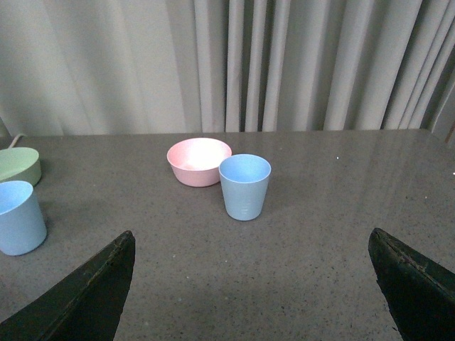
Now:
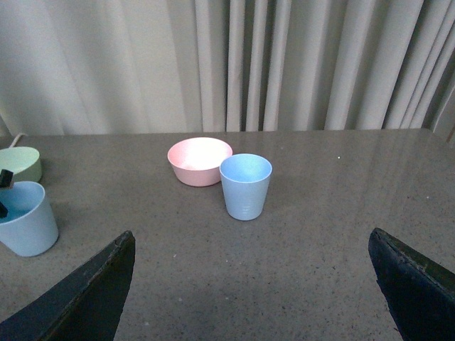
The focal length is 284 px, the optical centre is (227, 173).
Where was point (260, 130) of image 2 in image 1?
[259, 130]
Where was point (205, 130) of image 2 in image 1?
[204, 130]
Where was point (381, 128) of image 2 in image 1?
[380, 129]
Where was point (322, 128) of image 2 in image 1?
[321, 129]
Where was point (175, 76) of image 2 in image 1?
[175, 76]
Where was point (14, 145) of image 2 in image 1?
[13, 145]
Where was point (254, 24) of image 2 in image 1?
[253, 25]
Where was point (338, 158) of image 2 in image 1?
[337, 158]
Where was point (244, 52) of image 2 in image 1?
[244, 52]
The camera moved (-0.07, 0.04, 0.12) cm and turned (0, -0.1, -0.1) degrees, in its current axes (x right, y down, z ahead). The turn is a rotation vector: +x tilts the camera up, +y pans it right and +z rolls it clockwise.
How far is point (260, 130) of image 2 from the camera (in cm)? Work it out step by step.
In image 1: (259, 130)
Lens distortion: small
With the camera's turn undone = (259, 130) rotated by (0, 0.1, 0.1) degrees = (260, 130)
Parallax in x = 260 − 260 = 0 px, too small to triangulate
Estimated depth ≈ 71.7 cm
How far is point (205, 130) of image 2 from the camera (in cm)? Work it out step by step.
In image 1: (204, 130)
Lens distortion: small
With the camera's turn undone = (204, 130) rotated by (0, 0.1, 0.1) degrees = (205, 130)
Parallax in x = 205 − 205 = 0 px, too small to triangulate
Estimated depth ≈ 70.8 cm
